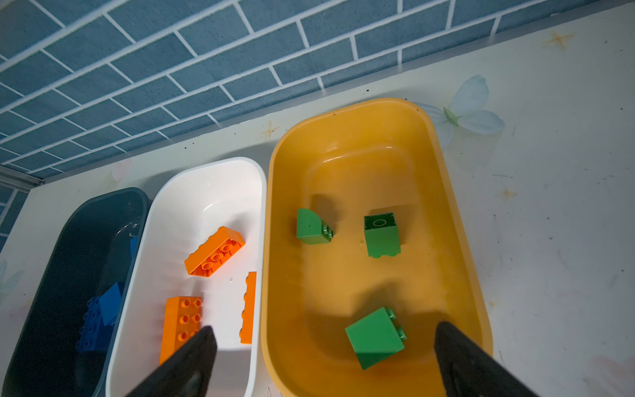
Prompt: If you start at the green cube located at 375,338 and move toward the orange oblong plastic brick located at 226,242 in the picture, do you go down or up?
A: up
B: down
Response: A: up

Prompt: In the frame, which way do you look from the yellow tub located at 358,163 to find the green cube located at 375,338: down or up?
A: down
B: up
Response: A: down

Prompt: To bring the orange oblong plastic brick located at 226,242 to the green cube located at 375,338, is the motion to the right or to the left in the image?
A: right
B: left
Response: A: right

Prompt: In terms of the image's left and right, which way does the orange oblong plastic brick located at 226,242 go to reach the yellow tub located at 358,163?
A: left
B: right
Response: B: right

